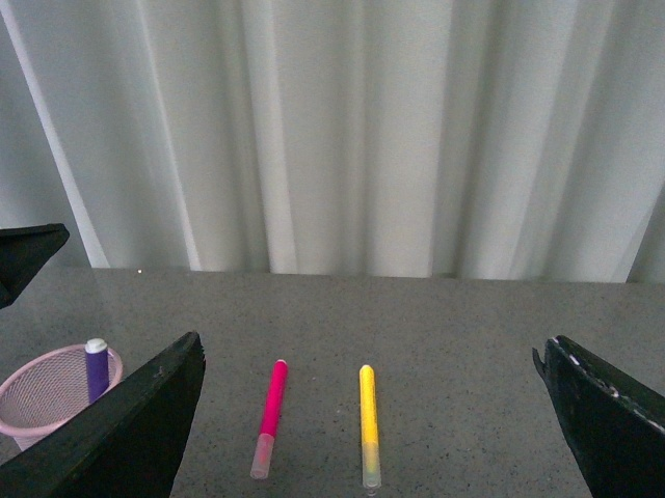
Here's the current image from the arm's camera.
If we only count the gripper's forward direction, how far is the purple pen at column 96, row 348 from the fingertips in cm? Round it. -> 18 cm
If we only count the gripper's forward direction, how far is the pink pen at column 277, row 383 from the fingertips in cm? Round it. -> 24 cm
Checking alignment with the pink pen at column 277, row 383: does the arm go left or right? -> left
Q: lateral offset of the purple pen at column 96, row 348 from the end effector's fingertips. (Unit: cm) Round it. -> left by 20 cm
